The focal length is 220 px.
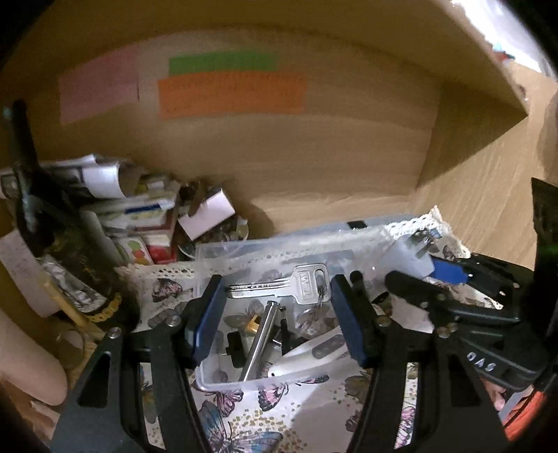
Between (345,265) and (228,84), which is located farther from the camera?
(345,265)

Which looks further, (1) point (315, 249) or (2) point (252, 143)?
(1) point (315, 249)

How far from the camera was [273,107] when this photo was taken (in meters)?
0.270

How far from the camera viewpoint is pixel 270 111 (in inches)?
10.71

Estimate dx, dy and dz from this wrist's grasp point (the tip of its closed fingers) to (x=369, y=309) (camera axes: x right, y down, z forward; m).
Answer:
(0.039, 0.001, -0.049)

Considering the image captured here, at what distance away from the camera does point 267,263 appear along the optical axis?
0.313 metres

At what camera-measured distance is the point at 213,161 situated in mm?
295

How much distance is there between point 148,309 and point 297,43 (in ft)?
1.332

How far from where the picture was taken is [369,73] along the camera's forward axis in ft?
0.842

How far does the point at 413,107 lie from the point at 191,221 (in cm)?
43.7

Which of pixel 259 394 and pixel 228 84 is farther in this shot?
pixel 228 84

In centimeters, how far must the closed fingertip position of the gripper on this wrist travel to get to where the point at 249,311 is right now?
14.4

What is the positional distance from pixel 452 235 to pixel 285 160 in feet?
1.202

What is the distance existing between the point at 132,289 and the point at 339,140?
1.269 feet

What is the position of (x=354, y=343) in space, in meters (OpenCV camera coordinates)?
(0.030, 0.047, 0.072)

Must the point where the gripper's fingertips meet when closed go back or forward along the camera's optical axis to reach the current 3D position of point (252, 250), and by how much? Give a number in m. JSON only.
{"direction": "forward", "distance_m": 0.138}

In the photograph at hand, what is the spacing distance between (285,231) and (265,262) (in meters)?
0.113

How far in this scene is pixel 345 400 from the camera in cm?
16.3

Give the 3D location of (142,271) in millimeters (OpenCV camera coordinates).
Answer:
(-172, 58, 227)

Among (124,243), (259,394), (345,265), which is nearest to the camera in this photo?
(259,394)

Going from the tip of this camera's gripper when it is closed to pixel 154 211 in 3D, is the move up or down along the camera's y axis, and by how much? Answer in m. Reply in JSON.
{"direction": "up", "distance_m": 0.049}

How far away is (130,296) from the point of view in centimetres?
22.0

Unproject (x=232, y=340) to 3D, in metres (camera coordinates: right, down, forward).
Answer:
(-0.052, 0.128, 0.210)

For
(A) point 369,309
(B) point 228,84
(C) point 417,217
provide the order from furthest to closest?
(C) point 417,217, (B) point 228,84, (A) point 369,309

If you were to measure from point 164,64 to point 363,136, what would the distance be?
33.2cm

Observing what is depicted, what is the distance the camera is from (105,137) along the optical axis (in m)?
0.213

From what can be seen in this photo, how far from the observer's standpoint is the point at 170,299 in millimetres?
239
